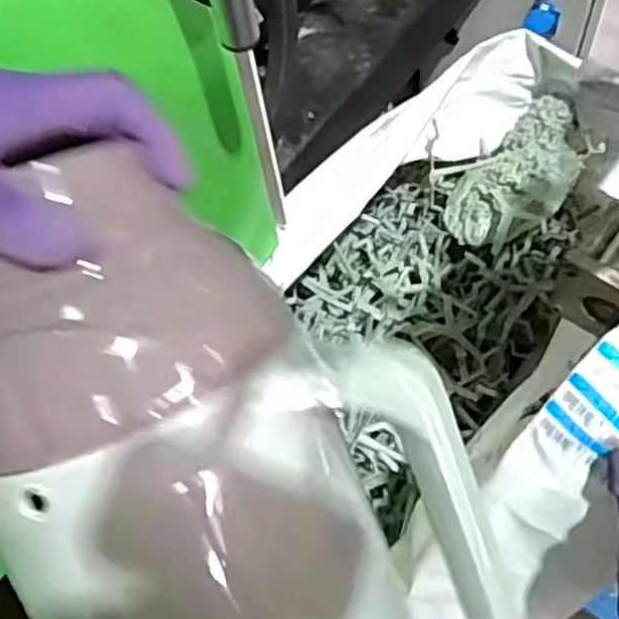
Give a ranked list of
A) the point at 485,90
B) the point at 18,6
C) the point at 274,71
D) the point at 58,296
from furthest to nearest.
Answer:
the point at 485,90 → the point at 274,71 → the point at 18,6 → the point at 58,296

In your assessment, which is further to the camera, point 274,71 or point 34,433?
point 274,71

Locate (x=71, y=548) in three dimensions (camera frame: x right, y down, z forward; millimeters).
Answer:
(-84, 85, 265)

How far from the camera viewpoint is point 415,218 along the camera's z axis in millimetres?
980

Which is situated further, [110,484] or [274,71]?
[274,71]

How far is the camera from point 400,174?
3.428 ft

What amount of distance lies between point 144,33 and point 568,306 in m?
0.377

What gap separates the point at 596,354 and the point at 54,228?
31.4cm

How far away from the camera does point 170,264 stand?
1.036 feet

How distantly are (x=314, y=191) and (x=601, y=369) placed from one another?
53.7cm

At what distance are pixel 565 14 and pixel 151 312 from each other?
3.795ft

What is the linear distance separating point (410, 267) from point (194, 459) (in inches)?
27.36

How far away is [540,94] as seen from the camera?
958 millimetres

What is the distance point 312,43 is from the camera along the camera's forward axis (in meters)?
1.065

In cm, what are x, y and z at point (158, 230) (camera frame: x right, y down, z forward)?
(-6.5, -3.4, 31.5)

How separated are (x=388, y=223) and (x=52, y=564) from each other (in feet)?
2.607

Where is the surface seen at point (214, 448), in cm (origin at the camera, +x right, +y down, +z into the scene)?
(-3.5, 5.1, 26.8)

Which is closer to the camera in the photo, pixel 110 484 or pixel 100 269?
pixel 110 484

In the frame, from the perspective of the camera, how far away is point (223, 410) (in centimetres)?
26.6

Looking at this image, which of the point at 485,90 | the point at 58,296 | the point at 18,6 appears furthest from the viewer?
the point at 485,90

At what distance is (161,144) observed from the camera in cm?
31.4

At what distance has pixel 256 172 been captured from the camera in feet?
2.503

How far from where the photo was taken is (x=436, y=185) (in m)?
0.966
